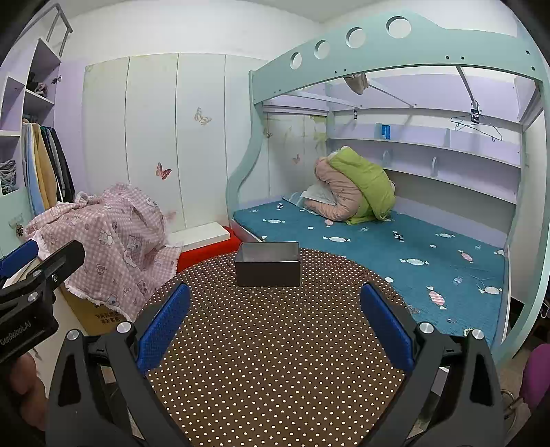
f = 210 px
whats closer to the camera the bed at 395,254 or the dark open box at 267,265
The nearer to the camera, of the bed at 395,254 and the dark open box at 267,265, is the dark open box.

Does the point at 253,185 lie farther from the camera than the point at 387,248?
Yes

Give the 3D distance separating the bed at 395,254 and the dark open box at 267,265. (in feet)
Measured point to point, the bed at 395,254 and the dark open box at 267,265 are 3.1 feet apart.

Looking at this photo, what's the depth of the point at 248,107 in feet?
The camera depth at the point at 248,107 is 5.2 feet.

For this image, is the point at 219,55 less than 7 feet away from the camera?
Yes

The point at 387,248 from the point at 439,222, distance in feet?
Measured in 3D, the distance from the point at 387,248 to the point at 439,222 is 2.3 feet.

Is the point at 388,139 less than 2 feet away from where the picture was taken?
No

